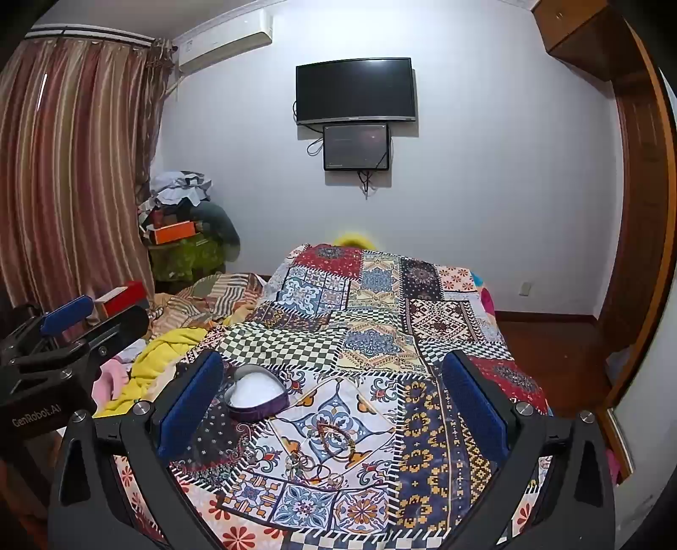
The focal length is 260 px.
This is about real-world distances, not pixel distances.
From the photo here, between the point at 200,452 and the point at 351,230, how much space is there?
1534 millimetres

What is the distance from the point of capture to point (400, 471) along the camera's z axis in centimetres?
22.8

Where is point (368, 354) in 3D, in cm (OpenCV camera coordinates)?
(7.2, 14.1, 47.4)

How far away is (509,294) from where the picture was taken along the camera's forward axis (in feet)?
4.989

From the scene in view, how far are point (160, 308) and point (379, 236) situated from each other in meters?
1.309

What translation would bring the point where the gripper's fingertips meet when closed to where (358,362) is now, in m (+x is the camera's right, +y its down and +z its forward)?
(0.050, 0.110, 0.316)

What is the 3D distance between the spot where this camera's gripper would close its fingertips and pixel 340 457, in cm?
25.1

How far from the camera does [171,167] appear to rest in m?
1.802

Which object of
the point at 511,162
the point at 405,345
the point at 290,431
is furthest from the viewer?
the point at 511,162

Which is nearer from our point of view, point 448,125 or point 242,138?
point 448,125

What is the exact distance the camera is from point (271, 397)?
0.370 metres

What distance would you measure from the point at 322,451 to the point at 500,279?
169.5 centimetres

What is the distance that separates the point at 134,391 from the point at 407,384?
60.6 cm

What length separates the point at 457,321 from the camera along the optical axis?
2.268 feet

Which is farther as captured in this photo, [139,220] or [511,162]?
[139,220]

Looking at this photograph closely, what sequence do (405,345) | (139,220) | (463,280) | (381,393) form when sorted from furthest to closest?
1. (139,220)
2. (463,280)
3. (405,345)
4. (381,393)

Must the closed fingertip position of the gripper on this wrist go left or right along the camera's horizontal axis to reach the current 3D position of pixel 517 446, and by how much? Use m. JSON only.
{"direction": "right", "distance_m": 0.051}

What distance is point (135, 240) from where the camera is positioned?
150.4cm

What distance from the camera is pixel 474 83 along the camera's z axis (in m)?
1.080

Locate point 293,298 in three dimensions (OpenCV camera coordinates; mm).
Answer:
(-110, 56, 776)

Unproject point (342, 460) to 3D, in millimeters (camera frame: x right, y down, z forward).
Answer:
(17, 239, 285)

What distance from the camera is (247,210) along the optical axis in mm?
1783

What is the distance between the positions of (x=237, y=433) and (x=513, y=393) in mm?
426

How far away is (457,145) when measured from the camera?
4.199 ft

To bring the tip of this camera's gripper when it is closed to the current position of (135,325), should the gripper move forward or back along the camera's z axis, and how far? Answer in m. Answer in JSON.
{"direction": "back", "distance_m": 0.021}

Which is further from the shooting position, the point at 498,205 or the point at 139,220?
the point at 139,220

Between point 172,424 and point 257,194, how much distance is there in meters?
1.837
